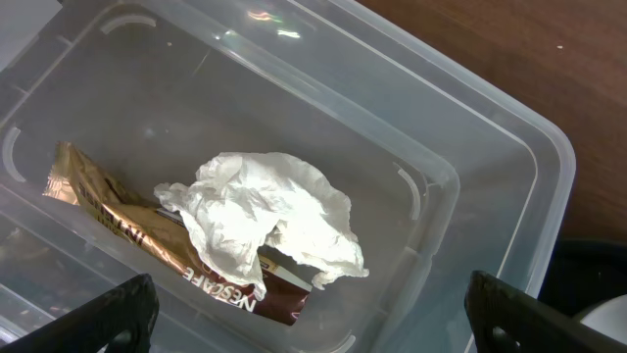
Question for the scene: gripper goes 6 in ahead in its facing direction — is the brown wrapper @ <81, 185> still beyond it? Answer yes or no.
No.

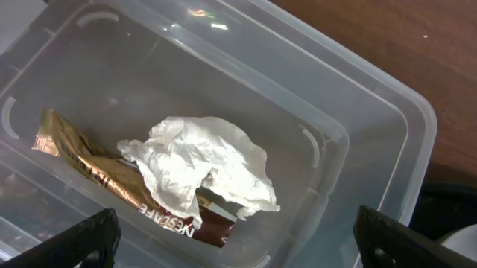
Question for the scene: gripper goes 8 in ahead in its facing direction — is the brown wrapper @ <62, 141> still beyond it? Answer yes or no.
No.

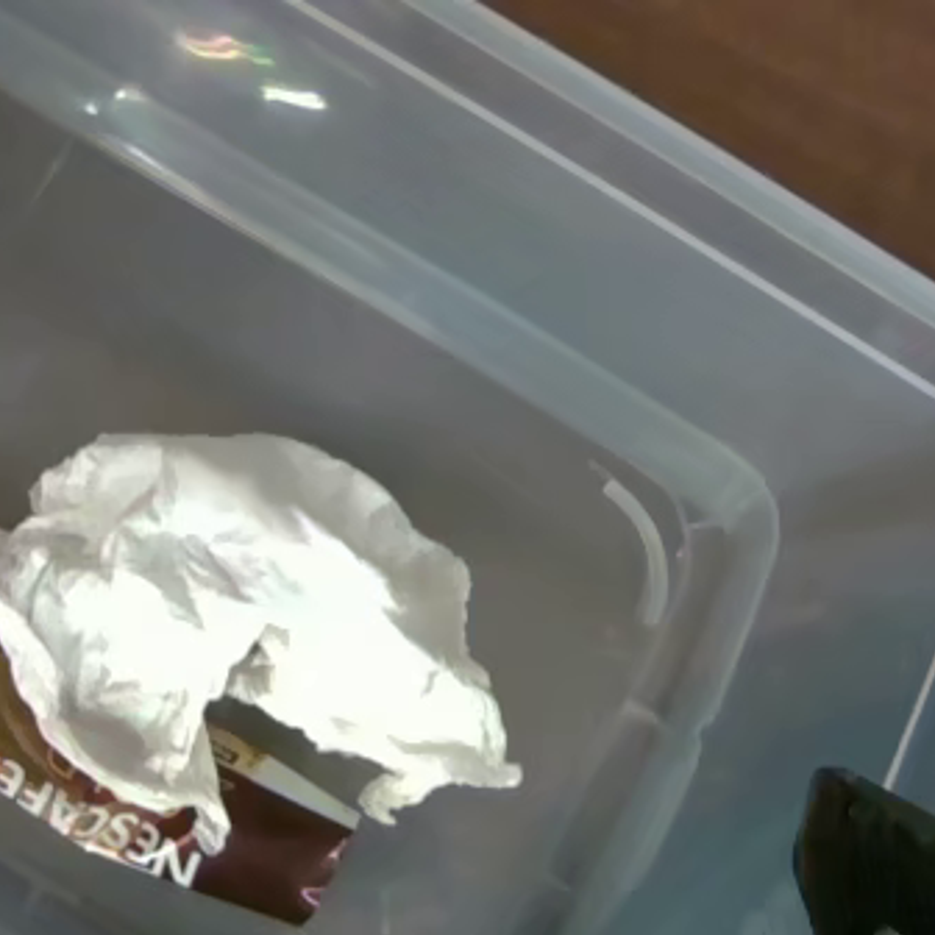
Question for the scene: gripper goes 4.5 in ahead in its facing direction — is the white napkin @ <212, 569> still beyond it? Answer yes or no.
No.

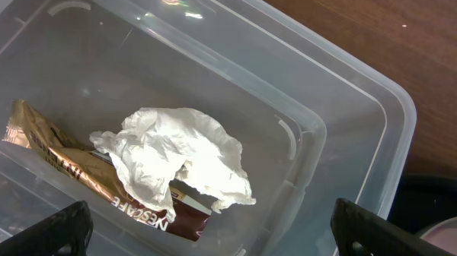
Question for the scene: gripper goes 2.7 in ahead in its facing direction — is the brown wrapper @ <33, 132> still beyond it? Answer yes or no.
Yes.

